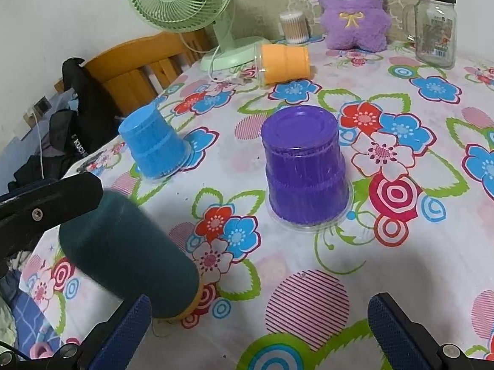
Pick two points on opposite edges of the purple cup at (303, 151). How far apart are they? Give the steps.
True size ≈ 9.3 cm
Edge pixels: (298, 105), (313, 225)
Apparent size = √((313 − 298)² + (225 − 105)²) = 121 px
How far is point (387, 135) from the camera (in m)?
0.252
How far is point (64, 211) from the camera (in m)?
0.093
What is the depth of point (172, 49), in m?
0.617
